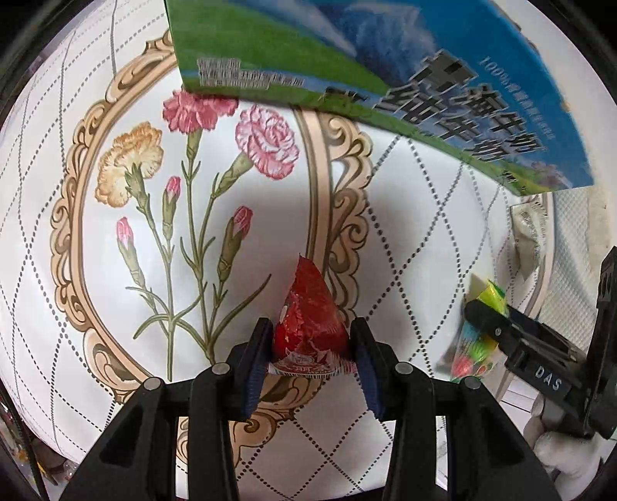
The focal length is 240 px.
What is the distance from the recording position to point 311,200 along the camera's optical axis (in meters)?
0.115

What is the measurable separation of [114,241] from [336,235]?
0.116 meters

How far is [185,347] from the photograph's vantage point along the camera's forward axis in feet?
0.332

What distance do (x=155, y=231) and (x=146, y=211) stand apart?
11 millimetres

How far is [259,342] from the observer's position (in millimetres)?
85

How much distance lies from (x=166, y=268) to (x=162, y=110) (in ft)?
0.282

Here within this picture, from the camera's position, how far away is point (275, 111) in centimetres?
10.8

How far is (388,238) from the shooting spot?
0.126 m

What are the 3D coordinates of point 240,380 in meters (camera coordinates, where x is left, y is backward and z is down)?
(0.021, -0.065, 0.037)

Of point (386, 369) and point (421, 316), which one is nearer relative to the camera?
point (386, 369)

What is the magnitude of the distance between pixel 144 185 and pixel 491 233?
0.751ft

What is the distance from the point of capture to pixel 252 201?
108mm

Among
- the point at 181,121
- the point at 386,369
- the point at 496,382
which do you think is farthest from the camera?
the point at 496,382

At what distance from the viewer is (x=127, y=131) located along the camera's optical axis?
86 millimetres

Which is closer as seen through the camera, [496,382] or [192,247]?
[192,247]

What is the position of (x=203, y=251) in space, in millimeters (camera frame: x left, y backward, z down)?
(50, -103, -4)

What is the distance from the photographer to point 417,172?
0.126 m

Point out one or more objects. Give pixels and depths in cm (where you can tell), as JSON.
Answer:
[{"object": "red triangular snack packet", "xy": [309, 308], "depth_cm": 9.0}, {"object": "blue-and-green milk carton box", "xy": [386, 69]}, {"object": "floral tablecloth", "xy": [193, 193], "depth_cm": 10.0}]
